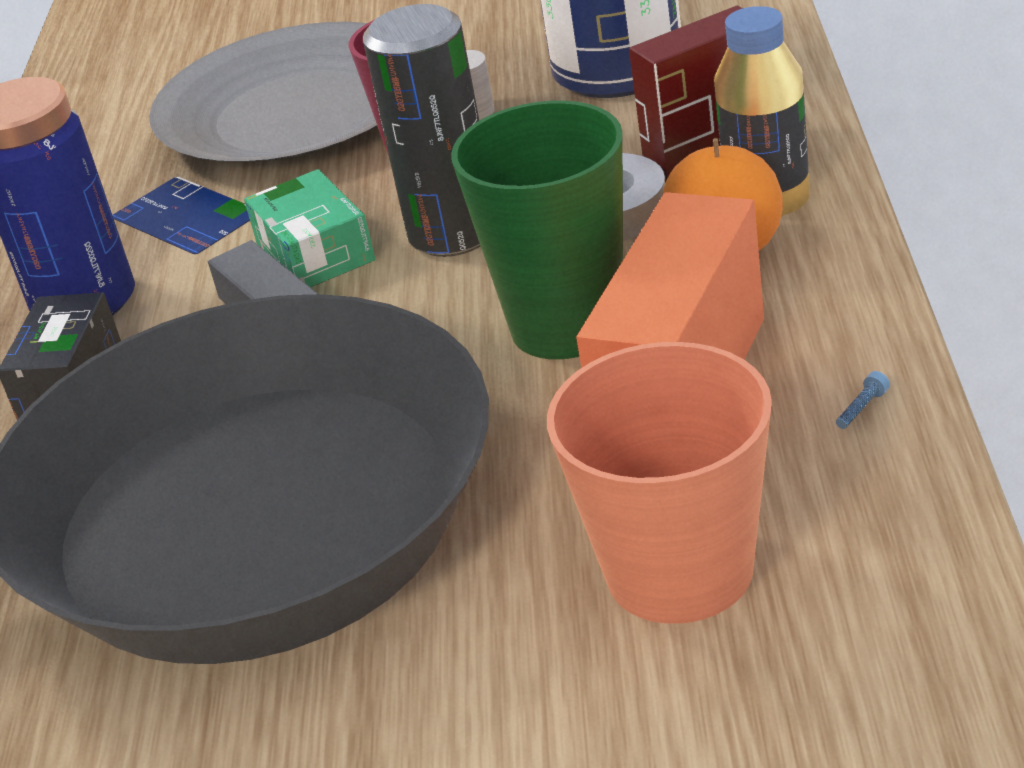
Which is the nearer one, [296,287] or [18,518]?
[18,518]

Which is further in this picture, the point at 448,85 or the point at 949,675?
the point at 448,85

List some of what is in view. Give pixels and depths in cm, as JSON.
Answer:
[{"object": "pan", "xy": [241, 476], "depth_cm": 86.6}, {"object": "bottle", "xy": [764, 100], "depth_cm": 94.0}]

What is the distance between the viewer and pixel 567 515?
81.2 centimetres

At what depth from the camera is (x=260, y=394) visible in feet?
3.011

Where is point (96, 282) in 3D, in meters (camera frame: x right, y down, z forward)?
(-0.231, -0.056, 0.985)

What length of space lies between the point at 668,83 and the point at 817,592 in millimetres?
348

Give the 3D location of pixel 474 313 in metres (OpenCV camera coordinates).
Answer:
(-0.020, -0.038, 0.954)

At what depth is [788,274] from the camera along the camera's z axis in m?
0.937

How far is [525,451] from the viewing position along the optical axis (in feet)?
2.800

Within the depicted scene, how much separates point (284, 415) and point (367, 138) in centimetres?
28.8

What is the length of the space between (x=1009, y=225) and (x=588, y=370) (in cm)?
173.1

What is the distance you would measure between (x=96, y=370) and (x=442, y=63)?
24.0 cm

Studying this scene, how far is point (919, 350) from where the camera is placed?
0.869 m

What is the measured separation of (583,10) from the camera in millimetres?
1082

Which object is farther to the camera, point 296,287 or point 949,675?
point 296,287

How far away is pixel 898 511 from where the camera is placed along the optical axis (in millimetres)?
780

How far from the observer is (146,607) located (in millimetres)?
800
